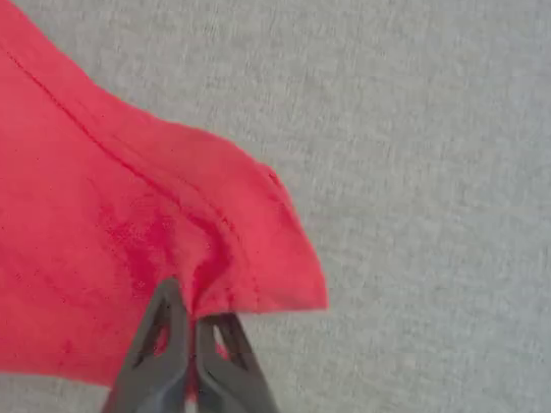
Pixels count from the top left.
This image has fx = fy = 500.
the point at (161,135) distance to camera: 0.179 meters
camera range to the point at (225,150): 0.176 meters
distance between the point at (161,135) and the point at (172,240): 0.041 meters
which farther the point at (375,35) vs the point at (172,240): the point at (375,35)
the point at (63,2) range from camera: 0.192 meters
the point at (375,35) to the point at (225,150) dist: 0.086 meters
